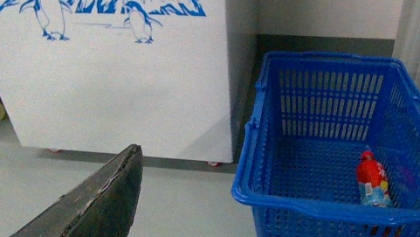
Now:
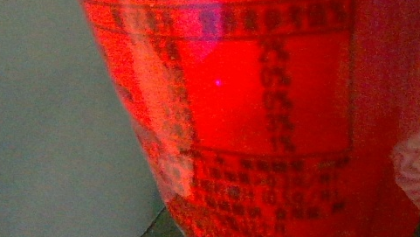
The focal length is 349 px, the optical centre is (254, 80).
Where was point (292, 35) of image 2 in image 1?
out of view
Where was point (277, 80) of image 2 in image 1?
out of view
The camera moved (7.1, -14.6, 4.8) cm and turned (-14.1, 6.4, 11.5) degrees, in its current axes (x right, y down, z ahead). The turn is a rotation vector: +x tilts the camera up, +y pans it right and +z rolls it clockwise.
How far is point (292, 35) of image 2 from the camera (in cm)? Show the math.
In image 1: out of view, so can't triangulate
Estimated depth ≈ 5.0 cm
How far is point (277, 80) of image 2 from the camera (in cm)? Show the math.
In image 1: out of view, so can't triangulate
Estimated depth ≈ 5.2 cm
